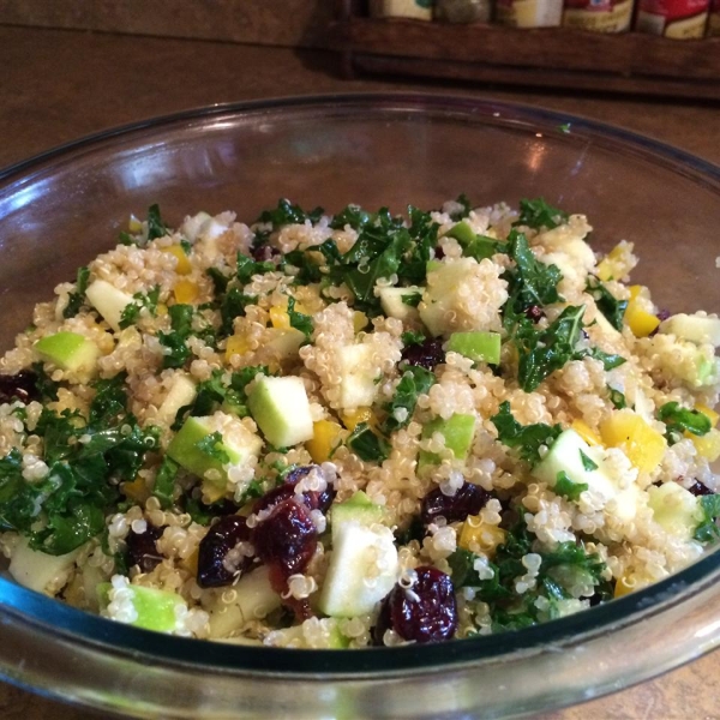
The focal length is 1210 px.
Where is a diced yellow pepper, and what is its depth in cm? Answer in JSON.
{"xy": [634, 439], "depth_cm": 25.6}
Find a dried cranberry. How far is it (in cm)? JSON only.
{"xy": [286, 538], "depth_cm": 23.1}
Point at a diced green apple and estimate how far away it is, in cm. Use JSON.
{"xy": [579, 473], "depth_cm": 24.2}
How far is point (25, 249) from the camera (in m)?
0.322
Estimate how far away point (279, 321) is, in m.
0.270
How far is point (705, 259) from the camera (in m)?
0.315
